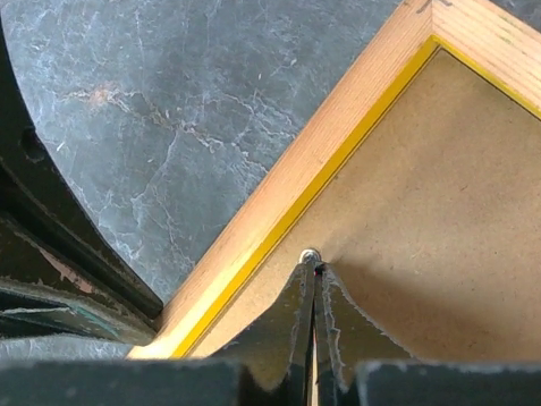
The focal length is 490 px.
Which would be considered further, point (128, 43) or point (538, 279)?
point (128, 43)

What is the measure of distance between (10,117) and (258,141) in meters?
0.087

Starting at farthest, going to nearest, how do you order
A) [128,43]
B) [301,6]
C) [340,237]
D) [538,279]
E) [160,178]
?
[128,43] → [160,178] → [301,6] → [340,237] → [538,279]

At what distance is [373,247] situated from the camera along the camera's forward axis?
14.5cm

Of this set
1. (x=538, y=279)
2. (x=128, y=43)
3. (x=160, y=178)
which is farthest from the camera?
(x=128, y=43)

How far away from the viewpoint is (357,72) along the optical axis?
5.75 inches

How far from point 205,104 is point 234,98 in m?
0.015

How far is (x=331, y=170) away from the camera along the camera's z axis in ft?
0.505

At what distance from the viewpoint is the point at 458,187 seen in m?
0.133

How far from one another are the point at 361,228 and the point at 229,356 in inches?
3.14

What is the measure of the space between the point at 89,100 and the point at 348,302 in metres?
0.200

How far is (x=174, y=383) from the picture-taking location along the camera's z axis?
3.3 centimetres

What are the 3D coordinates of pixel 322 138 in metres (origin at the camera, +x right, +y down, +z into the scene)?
(0.016, -0.020, 0.150)

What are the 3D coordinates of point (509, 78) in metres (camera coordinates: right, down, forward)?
(0.061, -0.032, 0.121)

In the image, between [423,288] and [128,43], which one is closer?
[423,288]

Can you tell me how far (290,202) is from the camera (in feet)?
0.506

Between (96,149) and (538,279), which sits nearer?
(538,279)

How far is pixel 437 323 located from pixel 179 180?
124 mm

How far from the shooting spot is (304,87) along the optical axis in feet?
0.592

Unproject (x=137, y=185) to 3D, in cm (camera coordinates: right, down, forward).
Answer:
(-5.9, -0.8, 22.8)

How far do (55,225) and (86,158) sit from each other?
120mm

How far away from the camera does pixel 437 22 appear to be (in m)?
0.133

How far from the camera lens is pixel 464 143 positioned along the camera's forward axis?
0.439 feet
